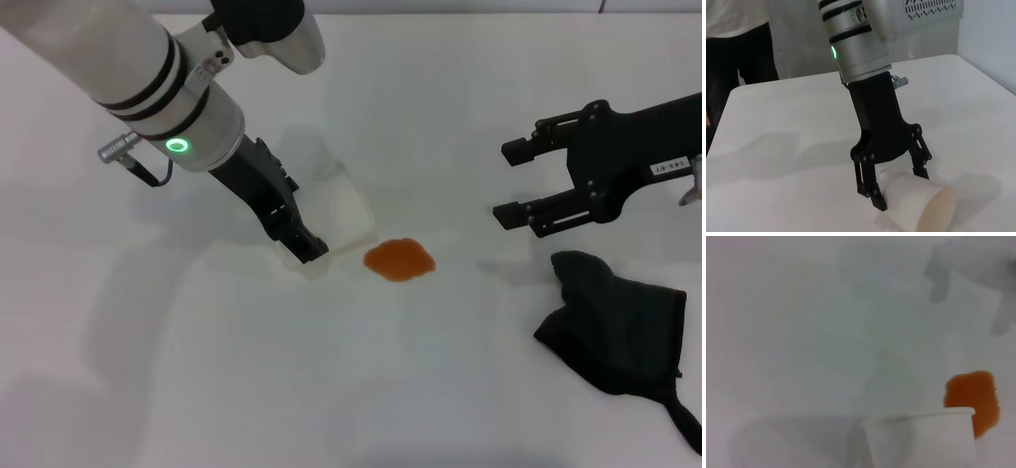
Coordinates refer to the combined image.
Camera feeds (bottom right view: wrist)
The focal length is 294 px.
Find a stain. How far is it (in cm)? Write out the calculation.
Position in the image: (975, 398)
Edges: (965, 373), (979, 437)
Span in the image = sqrt((979 - 965)^2 + (437 - 373)^2) = 66 px
Actual span ≈ 5.2 cm
Depth = focal length * actual span / span in the image = 294 * 5.2 / 66 = 23.2 cm
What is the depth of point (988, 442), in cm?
22.9
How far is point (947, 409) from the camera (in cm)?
23.3
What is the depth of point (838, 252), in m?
0.302
